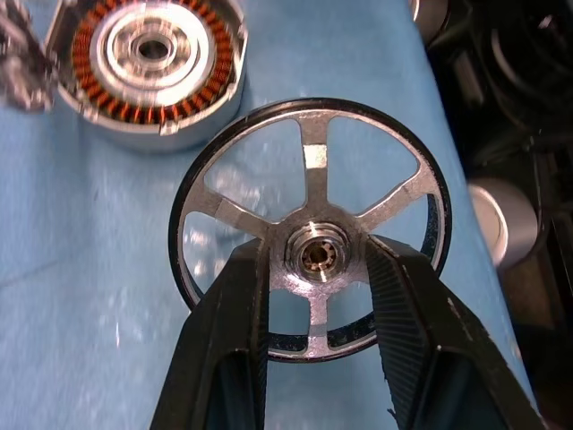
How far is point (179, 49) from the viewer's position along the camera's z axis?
0.172 m

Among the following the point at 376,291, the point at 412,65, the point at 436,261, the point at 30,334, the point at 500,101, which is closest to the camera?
the point at 376,291

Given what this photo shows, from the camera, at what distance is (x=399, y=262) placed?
0.080 metres

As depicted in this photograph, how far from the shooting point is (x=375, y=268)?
0.090 meters

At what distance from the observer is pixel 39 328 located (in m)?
0.160

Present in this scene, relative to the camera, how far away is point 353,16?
222 mm

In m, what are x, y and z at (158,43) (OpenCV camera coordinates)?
(-0.062, -0.086, 0.172)

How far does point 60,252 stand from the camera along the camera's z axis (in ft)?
0.555

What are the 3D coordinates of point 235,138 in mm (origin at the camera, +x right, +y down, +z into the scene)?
(-14, -22, 97)

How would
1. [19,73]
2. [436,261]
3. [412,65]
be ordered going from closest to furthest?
[436,261], [19,73], [412,65]

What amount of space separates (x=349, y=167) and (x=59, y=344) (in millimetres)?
167

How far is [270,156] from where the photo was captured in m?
0.194

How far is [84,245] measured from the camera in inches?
6.74

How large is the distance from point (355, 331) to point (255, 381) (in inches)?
2.57

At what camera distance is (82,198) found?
0.579 ft

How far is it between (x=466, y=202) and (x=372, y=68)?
0.318ft

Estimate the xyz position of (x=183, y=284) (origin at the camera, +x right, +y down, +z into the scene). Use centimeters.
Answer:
(-3.7, 2.4, 12.9)

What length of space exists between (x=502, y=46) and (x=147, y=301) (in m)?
0.311

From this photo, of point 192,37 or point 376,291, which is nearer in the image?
point 376,291

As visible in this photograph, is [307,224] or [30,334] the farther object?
[30,334]

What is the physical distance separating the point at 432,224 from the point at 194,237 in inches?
4.46

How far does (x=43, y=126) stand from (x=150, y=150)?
5.9 centimetres

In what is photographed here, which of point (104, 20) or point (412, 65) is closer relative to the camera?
point (104, 20)
